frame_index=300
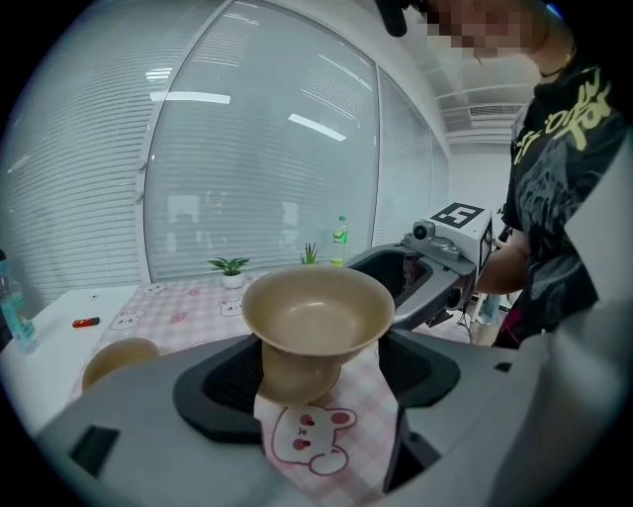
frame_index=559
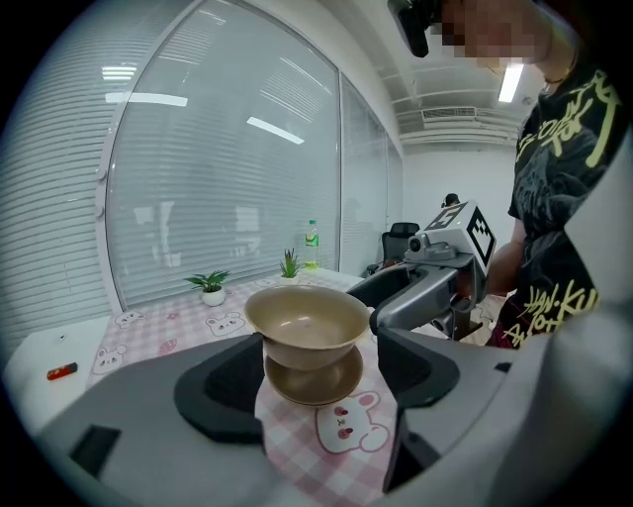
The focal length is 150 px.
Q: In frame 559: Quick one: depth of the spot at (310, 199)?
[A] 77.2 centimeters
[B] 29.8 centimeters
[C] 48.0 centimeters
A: A
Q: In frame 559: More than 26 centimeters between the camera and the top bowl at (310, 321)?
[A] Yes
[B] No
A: B
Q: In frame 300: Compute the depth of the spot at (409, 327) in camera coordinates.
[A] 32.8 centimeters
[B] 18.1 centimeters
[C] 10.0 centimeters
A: C
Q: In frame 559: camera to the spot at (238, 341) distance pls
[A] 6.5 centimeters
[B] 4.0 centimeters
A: A
